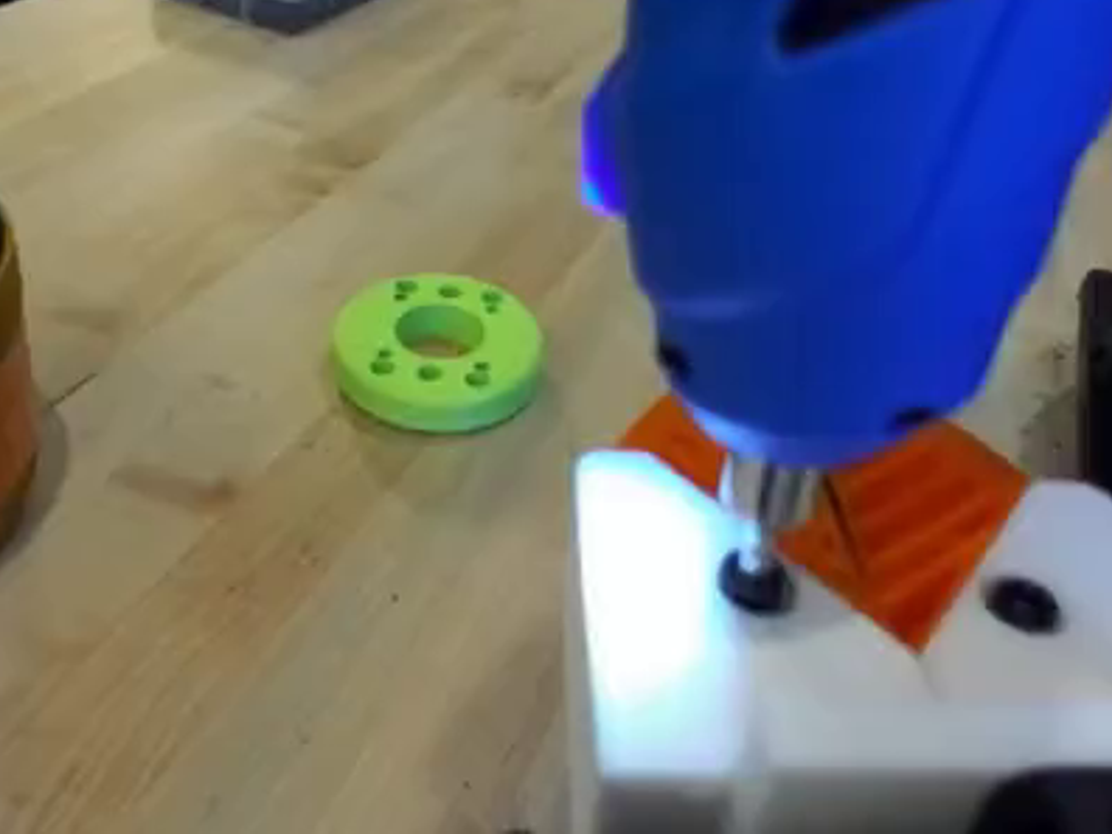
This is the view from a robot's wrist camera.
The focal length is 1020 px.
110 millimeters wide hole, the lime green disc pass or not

Yes

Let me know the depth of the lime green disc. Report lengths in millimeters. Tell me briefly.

Looks like 446 millimeters.

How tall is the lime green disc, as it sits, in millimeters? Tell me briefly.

I'd say 21 millimeters.

